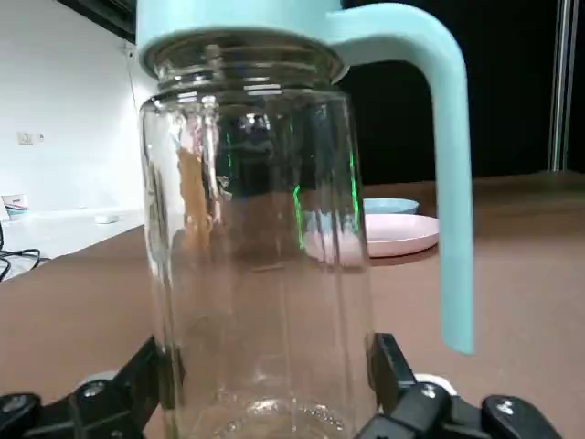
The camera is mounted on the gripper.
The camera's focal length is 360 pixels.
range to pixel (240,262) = 4.2 in
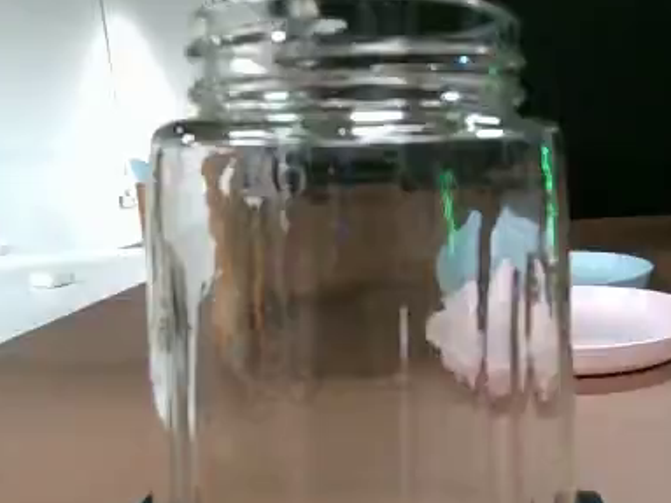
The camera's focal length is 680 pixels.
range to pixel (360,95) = 4.1 in
